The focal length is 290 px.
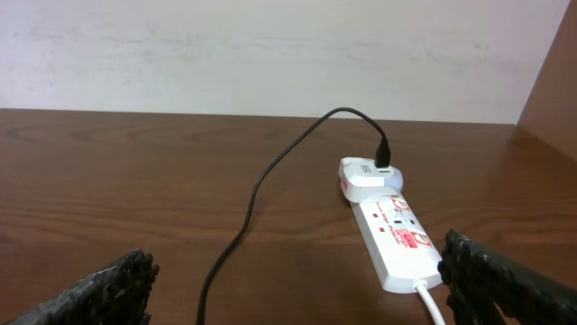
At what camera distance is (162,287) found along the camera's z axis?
266 millimetres

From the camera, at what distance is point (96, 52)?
54.0cm

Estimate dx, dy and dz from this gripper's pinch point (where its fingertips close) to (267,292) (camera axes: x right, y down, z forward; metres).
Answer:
(-0.017, 0.085, 0.173)

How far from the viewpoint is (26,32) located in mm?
518

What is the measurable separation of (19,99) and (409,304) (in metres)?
0.76

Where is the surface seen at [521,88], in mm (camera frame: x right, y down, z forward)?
(497, -152, 611)

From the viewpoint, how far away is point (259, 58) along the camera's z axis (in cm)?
56.1

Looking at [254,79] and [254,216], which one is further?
[254,79]

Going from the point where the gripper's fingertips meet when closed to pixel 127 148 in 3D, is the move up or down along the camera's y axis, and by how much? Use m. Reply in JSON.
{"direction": "up", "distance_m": 0.055}

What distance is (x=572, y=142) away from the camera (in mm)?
522

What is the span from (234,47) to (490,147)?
0.52 meters

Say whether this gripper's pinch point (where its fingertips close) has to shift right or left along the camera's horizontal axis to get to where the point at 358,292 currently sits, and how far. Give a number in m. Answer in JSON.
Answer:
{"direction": "right", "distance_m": 0.068}

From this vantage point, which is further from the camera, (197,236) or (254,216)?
(254,216)

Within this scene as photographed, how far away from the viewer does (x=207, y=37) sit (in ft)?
1.76

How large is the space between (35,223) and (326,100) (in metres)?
0.51

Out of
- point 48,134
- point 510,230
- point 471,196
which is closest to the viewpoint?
point 510,230

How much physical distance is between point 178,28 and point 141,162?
256 millimetres

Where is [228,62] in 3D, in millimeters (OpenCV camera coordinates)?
(-110, -189, 562)

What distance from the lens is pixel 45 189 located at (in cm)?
37.6

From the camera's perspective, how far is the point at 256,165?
0.45 meters

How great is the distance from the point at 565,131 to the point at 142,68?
801 mm

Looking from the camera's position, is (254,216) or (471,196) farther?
(471,196)

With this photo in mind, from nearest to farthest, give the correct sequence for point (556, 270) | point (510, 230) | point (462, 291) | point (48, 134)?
point (462, 291), point (556, 270), point (510, 230), point (48, 134)

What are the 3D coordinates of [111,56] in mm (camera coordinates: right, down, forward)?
(-328, -196, 545)

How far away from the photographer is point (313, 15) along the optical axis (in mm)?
527

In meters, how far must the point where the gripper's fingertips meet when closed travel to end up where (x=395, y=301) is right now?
0.22

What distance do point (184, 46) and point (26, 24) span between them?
0.27m
